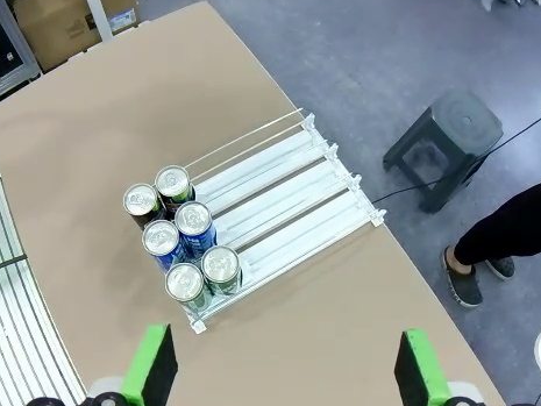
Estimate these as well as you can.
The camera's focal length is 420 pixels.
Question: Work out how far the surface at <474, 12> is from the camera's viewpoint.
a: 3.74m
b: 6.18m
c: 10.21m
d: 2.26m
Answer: d

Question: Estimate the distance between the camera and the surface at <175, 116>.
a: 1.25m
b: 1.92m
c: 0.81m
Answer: c

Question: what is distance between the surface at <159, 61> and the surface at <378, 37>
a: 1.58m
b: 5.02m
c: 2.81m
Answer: a

